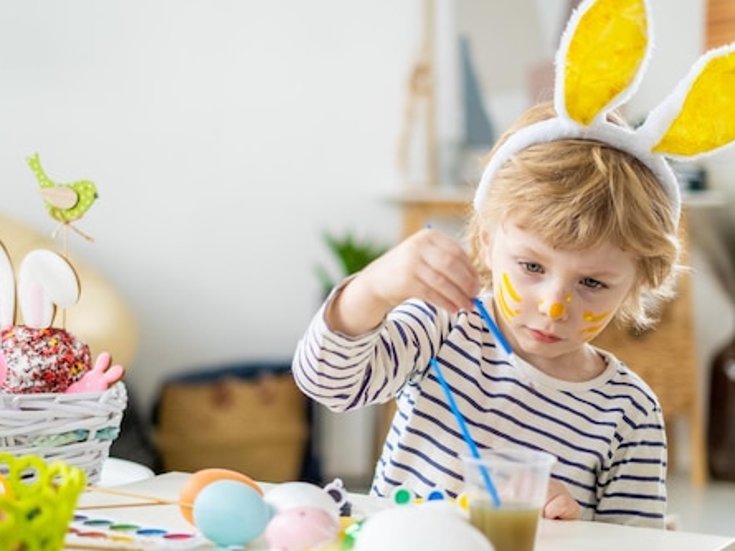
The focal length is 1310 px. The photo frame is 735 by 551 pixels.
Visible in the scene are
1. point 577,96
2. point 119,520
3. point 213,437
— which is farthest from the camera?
point 213,437

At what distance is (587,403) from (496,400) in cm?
10

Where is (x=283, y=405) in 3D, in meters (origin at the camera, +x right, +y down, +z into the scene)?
(-0.24, 0.38, 3.81)

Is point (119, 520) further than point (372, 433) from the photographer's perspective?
No

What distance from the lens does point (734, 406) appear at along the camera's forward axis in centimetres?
426

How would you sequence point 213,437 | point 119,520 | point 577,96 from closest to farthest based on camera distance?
point 119,520
point 577,96
point 213,437

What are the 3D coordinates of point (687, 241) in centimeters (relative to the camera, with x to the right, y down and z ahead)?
(105, -11, 432)

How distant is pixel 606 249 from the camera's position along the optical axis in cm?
137

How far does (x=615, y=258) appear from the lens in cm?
138

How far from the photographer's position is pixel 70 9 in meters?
3.83

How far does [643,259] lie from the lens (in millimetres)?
1449

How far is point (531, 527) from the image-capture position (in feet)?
3.10

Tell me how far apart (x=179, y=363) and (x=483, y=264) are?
253 cm

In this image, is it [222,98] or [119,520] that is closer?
[119,520]

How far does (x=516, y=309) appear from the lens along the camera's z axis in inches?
54.7

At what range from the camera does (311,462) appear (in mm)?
3838

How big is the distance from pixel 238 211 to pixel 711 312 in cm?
166

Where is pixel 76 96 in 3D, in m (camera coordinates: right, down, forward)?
(-0.85, -0.53, 3.86)

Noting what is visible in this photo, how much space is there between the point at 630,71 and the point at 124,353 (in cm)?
216

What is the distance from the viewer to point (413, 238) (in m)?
1.17

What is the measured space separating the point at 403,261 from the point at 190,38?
9.66 feet

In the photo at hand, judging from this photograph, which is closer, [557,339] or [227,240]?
[557,339]

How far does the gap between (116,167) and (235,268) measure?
47cm
